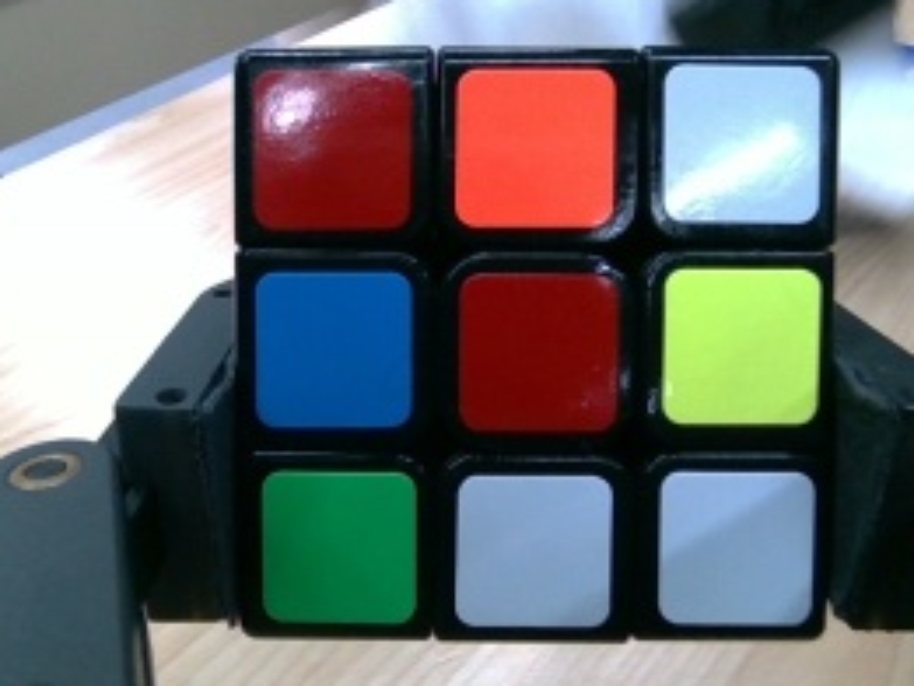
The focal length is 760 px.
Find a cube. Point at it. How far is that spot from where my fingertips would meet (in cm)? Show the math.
Where the fingertips would meet: pixel (494, 328), depth ≈ 11.2 cm
Cube: pixel (534, 344), depth ≈ 8.0 cm
Ahead = object depth - fingertip depth = 8.0 - 11.2 = -3.2 cm
Right of the fingertips ≈ 0.1 cm
Down from the fingertips ≈ 0.1 cm
Total distance = sqrt(ahead^2 + right^2 + down^2) = sqrt((-3.2)^2 + 0.1^2 + 0.1^2) = 3.2 cm
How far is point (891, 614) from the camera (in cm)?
7.7
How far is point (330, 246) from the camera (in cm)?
8.2
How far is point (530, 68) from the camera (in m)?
0.079
